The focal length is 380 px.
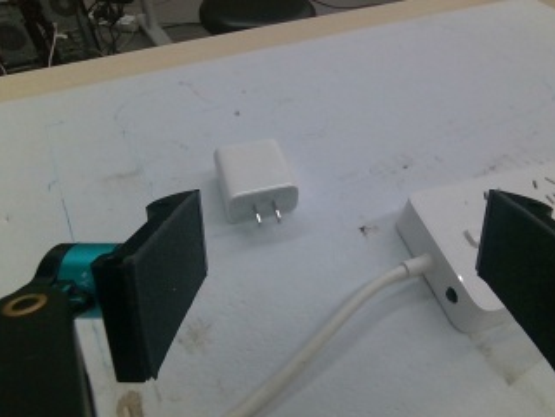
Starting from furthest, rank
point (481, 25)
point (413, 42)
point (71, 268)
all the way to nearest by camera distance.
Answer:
point (481, 25) → point (413, 42) → point (71, 268)

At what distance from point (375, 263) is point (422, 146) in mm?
129

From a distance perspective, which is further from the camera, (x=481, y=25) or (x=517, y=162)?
(x=481, y=25)

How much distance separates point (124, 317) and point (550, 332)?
8.6 cm

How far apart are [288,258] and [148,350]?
0.547 ft

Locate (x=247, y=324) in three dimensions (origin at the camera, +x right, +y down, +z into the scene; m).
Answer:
(-0.016, 0.064, 0.211)

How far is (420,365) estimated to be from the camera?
196mm

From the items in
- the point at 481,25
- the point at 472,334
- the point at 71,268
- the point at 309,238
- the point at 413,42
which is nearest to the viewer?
the point at 71,268

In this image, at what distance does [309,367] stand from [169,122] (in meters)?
0.226

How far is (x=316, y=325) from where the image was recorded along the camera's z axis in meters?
0.211

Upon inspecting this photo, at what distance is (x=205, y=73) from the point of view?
370 mm

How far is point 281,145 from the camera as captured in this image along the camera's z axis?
30.7 centimetres

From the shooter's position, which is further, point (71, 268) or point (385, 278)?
point (385, 278)

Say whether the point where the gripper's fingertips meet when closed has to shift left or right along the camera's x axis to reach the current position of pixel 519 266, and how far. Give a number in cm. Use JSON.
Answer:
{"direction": "right", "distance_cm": 3.8}

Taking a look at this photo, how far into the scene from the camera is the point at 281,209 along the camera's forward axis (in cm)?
25.5

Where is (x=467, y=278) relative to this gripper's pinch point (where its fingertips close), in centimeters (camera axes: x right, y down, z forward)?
(8.4, 3.1, 8.4)

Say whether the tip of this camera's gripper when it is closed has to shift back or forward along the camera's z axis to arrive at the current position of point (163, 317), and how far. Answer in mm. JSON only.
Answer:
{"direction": "back", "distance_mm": 31}

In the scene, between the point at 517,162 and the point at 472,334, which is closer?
the point at 472,334

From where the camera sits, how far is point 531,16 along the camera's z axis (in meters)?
0.495

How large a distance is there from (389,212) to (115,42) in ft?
5.802

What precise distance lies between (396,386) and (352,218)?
0.111 meters

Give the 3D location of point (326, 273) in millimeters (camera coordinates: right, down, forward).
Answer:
(31, 40, 231)

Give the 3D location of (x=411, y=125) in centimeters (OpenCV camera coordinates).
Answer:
(12.0, -7.4, 32.8)

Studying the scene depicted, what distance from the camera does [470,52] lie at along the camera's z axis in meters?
0.419

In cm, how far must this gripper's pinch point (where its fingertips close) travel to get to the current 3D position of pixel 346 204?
15.9

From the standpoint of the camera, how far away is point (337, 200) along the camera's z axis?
0.886 feet

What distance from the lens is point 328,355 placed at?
0.656 ft
